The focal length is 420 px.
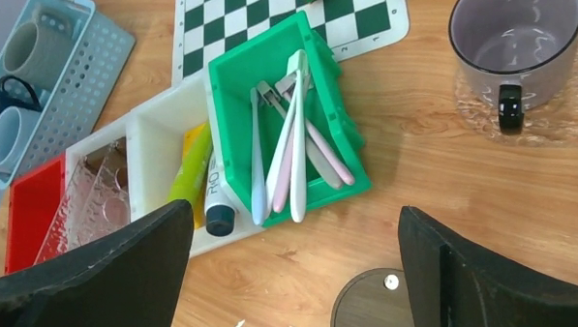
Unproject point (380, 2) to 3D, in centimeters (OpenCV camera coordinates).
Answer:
(10.1, -17.9, 45.3)

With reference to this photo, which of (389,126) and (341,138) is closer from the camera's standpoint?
(341,138)

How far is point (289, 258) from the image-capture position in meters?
0.433

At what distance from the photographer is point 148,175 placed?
1.554 feet

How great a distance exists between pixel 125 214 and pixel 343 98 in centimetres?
28.8

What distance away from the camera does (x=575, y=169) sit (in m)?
0.321

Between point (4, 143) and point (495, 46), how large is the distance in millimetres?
689

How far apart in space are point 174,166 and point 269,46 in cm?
19.0

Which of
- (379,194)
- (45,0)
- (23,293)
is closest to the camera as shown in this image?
(23,293)

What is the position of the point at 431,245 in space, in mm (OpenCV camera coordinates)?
(36, 21, 104)

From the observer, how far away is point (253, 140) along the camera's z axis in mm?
437

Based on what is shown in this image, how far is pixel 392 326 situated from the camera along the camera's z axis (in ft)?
1.113

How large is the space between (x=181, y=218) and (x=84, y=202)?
1.475 feet

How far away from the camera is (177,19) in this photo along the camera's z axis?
62.8 cm

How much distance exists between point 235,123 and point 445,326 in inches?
14.07

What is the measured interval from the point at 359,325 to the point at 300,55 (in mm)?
269

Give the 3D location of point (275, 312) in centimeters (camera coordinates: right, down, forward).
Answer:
(-1.3, 15.2, 42.7)

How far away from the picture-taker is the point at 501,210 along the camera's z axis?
342mm

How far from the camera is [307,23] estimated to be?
398 millimetres

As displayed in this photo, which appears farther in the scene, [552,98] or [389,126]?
[389,126]

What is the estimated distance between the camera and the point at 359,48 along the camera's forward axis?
1.483 ft

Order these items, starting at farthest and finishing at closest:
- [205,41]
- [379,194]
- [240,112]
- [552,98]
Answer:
1. [205,41]
2. [240,112]
3. [379,194]
4. [552,98]

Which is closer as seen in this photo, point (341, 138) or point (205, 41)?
point (341, 138)
